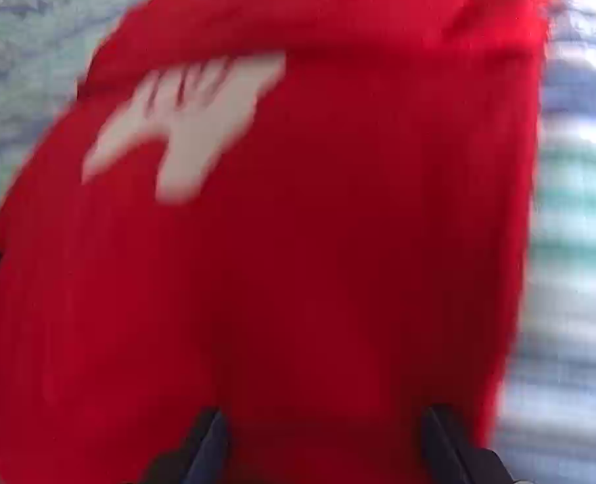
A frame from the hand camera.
From where the picture was taken, the spot at pixel (409,348) is about 4 inches away.
In camera coordinates, the spot at pixel (25,96) has a depth of 15 inches.
Of the spot at pixel (347,424) and the spot at pixel (446,55), the shallower in depth is the spot at pixel (347,424).
Comparing how far the spot at pixel (560,386) and the spot at pixel (405,167) are from the camera, the nearer is the spot at pixel (560,386).
The spot at pixel (474,307) lies at roughly 4 inches from the camera.
The spot at pixel (409,348) lies at a distance from the spot at pixel (474,307) of about 1 inch.
The 3D distance between the spot at pixel (446,55) and the spot at pixel (25,96) comes to 19 inches.
